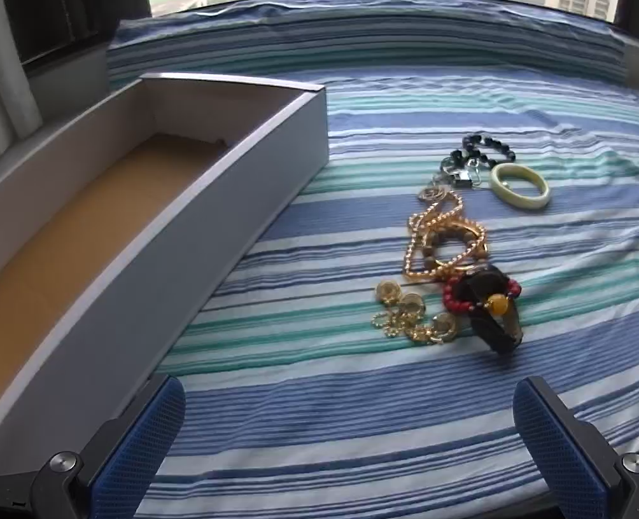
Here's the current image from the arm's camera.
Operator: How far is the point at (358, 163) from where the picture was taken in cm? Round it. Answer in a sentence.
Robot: Judging by eye, the point at (358, 163) is 47 centimeters from the camera.
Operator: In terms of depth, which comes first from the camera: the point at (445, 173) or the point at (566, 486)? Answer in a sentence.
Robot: Between the point at (445, 173) and the point at (566, 486), the one closer to the camera is the point at (566, 486).
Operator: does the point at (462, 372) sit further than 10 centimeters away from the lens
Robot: Yes
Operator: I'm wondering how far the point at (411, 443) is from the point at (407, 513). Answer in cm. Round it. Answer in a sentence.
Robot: Going straight from the point at (407, 513) to the point at (411, 443) covers 5 centimeters.
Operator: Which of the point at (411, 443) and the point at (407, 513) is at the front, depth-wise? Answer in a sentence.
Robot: Measured from the camera, the closer of the point at (411, 443) and the point at (407, 513) is the point at (407, 513).
